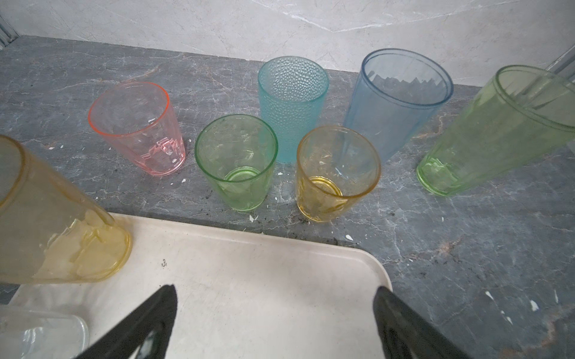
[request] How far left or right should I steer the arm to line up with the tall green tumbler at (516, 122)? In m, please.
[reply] Maybe 0.212m to the right.
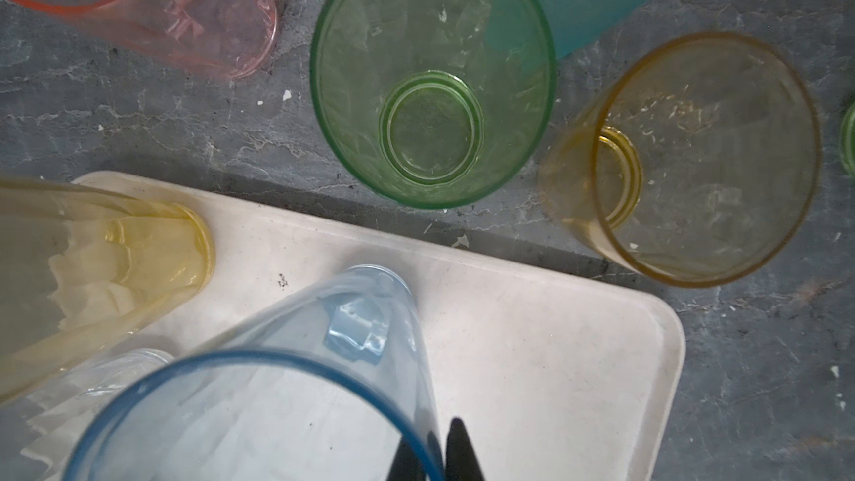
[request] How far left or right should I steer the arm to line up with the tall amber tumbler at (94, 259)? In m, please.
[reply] Maybe 0.129m to the left.
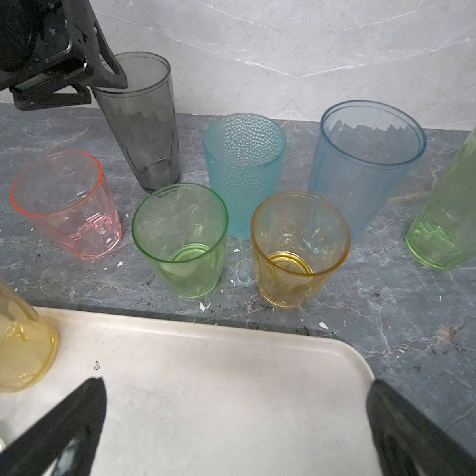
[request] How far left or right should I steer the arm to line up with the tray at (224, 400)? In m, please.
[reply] Maybe 0.013m to the left.
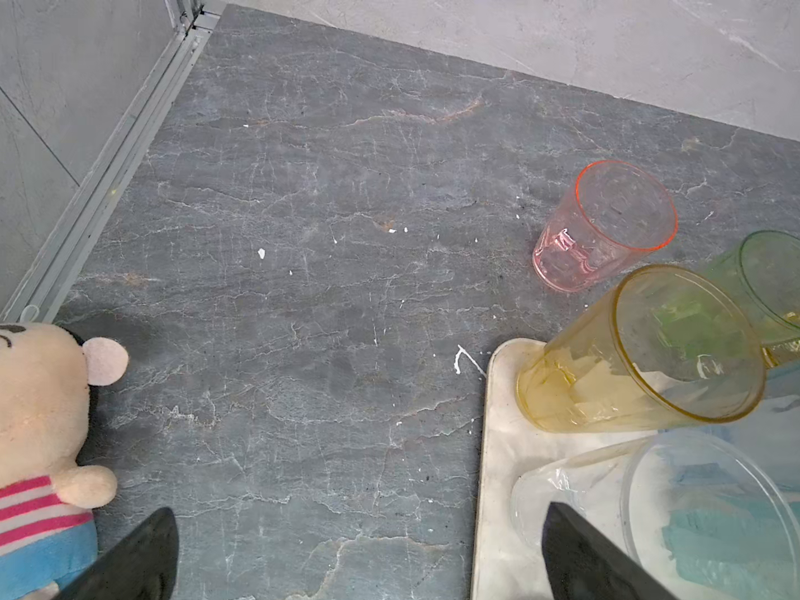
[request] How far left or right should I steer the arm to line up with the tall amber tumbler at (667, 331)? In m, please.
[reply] Maybe 0.195m to the right.
